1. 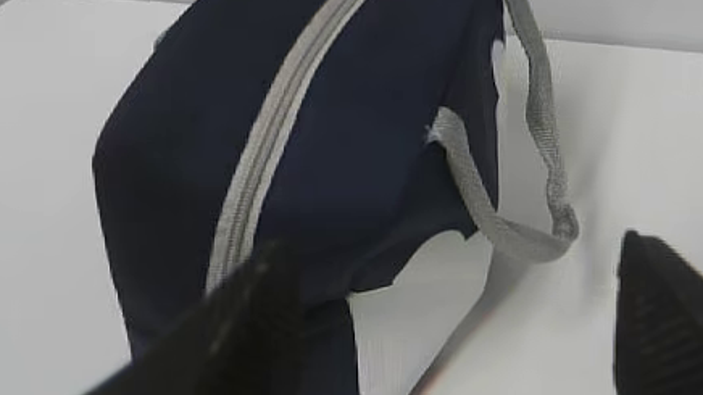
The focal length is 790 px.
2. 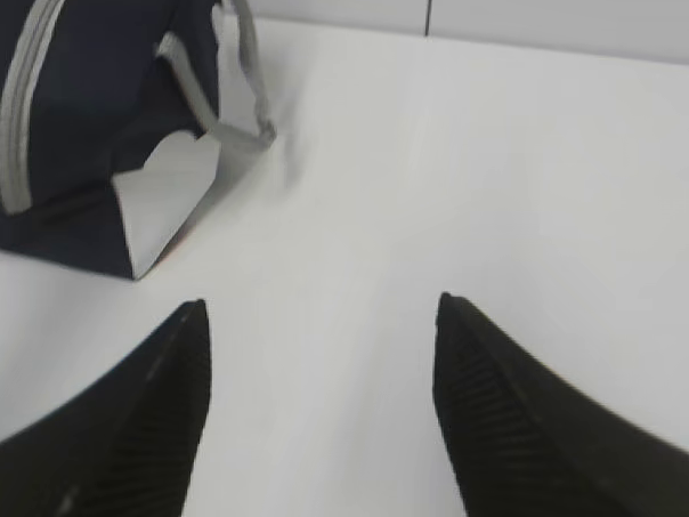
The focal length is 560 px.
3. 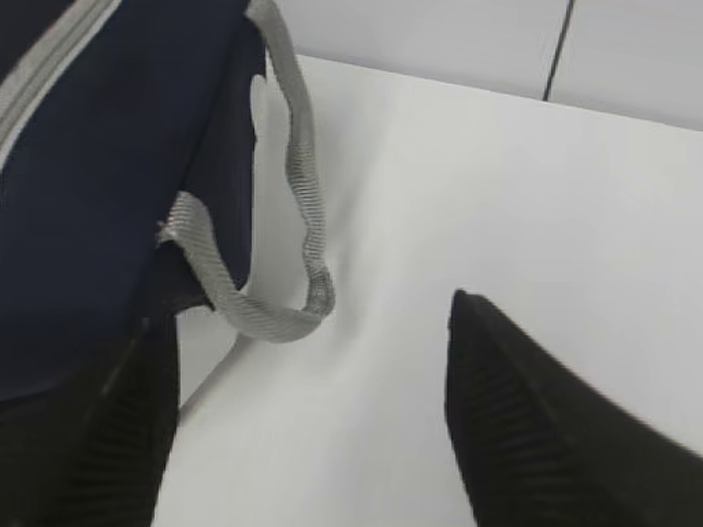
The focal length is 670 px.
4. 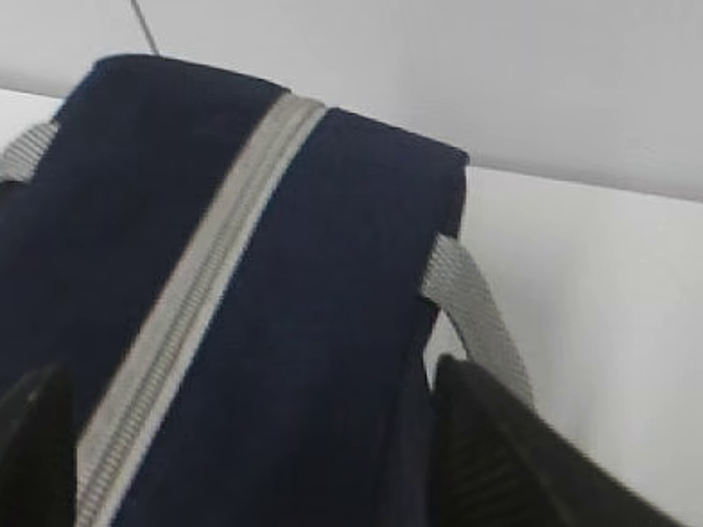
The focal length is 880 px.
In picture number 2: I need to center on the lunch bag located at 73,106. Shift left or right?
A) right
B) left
B
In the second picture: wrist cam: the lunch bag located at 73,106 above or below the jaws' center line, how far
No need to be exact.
up: 7 millimetres
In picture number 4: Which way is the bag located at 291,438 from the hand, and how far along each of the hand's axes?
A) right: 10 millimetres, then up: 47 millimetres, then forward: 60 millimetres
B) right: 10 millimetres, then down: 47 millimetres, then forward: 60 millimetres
B
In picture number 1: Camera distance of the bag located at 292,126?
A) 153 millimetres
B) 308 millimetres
B
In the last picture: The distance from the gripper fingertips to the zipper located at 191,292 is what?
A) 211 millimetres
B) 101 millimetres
B
